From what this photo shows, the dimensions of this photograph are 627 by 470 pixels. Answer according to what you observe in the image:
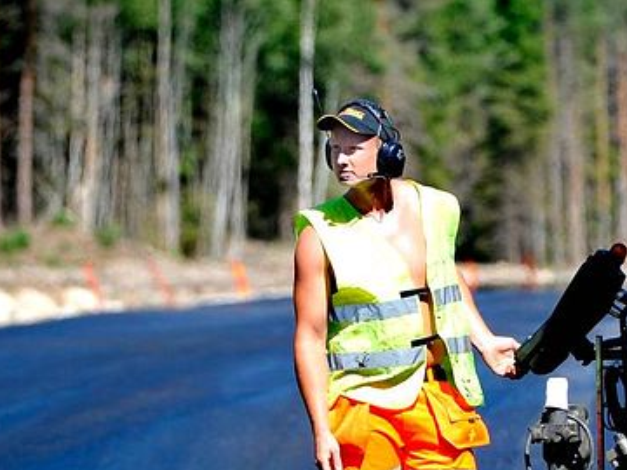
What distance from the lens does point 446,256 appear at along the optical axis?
16.6 meters

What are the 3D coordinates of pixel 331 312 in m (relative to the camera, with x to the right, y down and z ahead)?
(0.05, 0.23, 16.62)

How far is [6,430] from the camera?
41.2 meters

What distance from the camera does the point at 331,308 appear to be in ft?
54.5

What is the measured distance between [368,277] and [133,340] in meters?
55.8

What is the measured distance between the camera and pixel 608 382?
16.1m

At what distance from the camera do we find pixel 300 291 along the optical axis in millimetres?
16484

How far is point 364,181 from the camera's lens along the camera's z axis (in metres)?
16.6

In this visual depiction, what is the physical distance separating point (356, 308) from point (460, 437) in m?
0.49

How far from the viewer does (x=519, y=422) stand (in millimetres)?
43077

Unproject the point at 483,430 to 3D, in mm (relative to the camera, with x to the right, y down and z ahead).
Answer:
(519, 599, 17040)

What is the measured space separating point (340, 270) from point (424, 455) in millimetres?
597

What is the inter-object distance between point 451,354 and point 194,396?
32.3 m

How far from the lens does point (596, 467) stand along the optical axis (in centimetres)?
1744

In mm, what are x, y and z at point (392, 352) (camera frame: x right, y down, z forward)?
(233, 345, 16372)

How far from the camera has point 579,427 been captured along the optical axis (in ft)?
52.0
